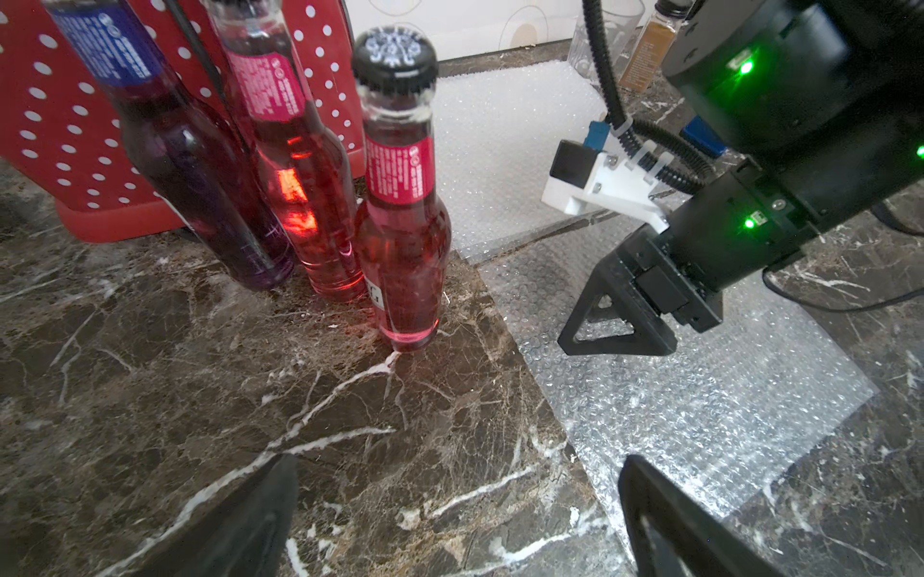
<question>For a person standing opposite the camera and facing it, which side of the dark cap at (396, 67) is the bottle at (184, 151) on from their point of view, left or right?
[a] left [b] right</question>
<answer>b</answer>
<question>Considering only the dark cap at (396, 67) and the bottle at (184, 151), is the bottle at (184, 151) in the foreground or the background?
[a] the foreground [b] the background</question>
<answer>b</answer>
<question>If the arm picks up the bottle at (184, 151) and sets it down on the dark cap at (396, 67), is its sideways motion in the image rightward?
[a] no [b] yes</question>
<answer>b</answer>
